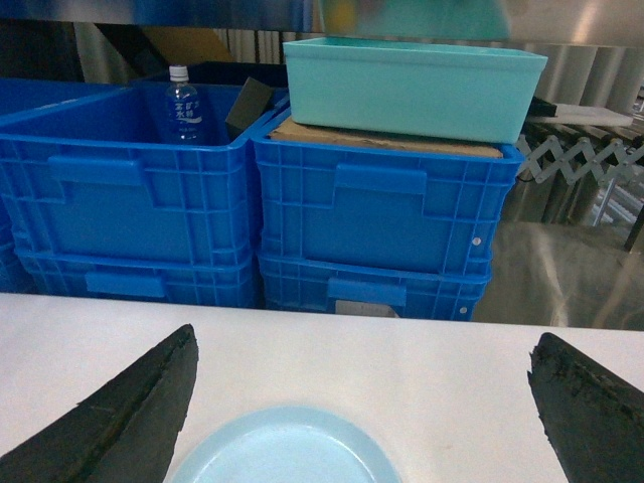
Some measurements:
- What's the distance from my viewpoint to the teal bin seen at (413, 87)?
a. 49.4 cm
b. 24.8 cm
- a. 49.4 cm
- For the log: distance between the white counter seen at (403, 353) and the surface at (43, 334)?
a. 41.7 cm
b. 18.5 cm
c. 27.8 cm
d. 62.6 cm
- a. 41.7 cm
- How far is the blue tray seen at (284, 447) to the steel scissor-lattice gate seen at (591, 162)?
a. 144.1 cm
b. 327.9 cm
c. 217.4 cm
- a. 144.1 cm
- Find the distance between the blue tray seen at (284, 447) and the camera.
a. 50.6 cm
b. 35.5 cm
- b. 35.5 cm
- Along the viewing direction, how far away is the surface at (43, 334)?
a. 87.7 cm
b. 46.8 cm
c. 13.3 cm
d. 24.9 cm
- b. 46.8 cm
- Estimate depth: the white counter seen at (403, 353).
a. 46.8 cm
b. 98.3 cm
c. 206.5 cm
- a. 46.8 cm
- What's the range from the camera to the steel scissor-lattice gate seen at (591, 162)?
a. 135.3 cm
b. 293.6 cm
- a. 135.3 cm
